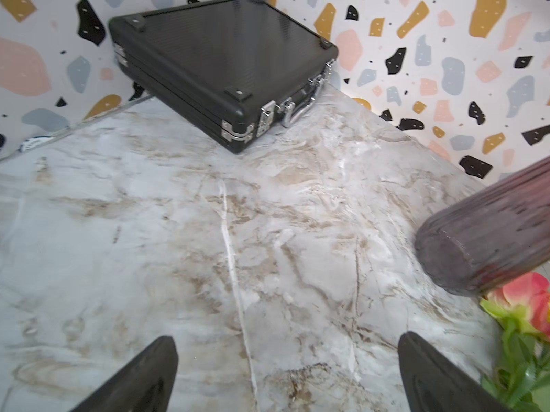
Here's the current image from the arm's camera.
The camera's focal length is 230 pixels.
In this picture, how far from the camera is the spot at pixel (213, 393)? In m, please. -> 0.172 meters
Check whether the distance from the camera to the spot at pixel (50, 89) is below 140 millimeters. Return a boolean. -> false
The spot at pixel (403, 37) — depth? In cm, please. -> 40.4 centimeters
